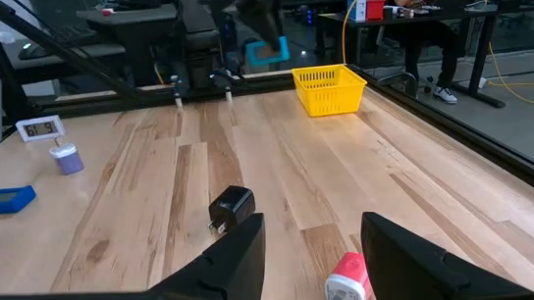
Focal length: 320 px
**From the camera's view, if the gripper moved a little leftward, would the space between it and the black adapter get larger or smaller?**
Smaller.

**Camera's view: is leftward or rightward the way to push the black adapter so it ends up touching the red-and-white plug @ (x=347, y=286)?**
Rightward.

